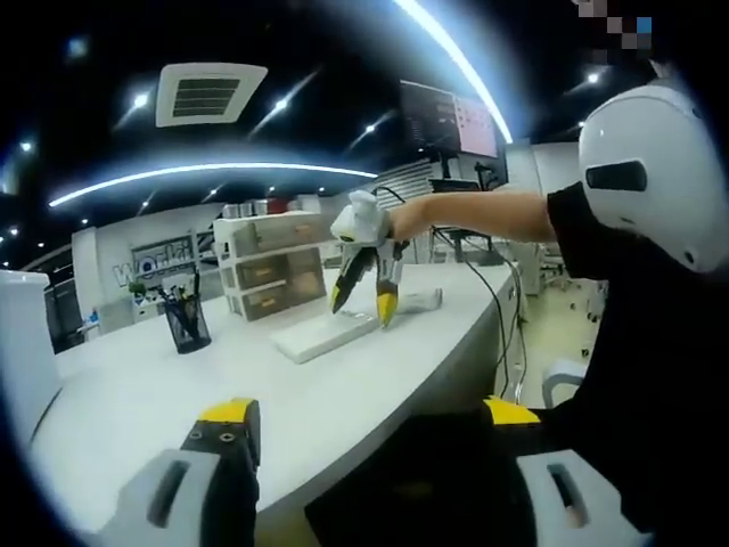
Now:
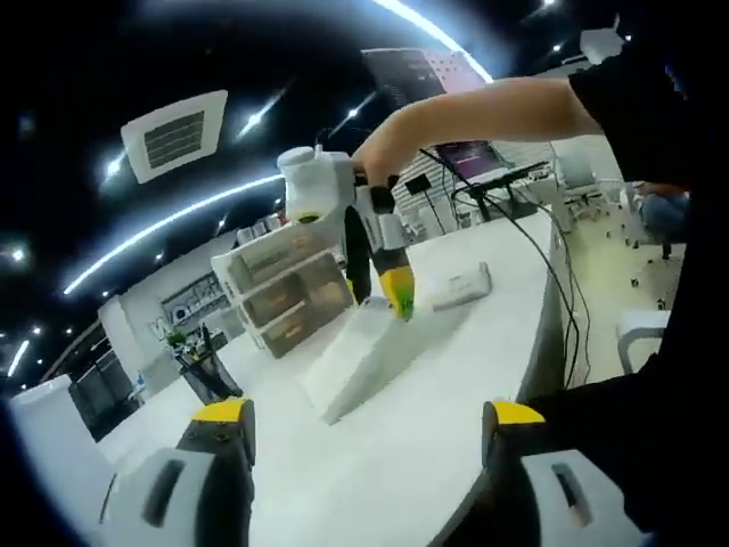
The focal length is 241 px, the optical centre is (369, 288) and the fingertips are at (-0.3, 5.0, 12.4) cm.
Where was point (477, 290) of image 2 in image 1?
[427, 306]
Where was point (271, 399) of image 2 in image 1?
[243, 347]
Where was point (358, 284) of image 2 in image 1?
[342, 291]
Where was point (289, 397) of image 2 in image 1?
[261, 348]
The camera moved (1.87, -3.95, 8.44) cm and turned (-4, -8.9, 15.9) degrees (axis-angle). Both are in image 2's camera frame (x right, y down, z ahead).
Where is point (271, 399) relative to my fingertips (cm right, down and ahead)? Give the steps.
In image 1: (243, 347)
Lens distortion: noticeable, but triangulation still works here
Without the rotation = (243, 347) rotated by (4, 8.9, -15.9) degrees = (305, 351)
Disparity in y = 351 - 399 = -48 px
Pixels from centre = 351 - 288 = 63 px
Depth = (focal length × move down - pixels from centre × move ahead) / disparity = (241 × (-3.95) - 63 × 8.44) / (-48) = (-951.95 - 531.72) / (-48) = -1483.67 / (-48) = 30.9 cm
Right of the camera ≈ -14.4 cm
Down from the camera ≈ 16.5 cm
From the fingertips = (right, down, depth) - fingertips = (-14.4, 16.5, 30.9) - (-0.3, 5.0, 12.4) = (-14.1, 11.5, 18.5) cm
Between the fingers? no
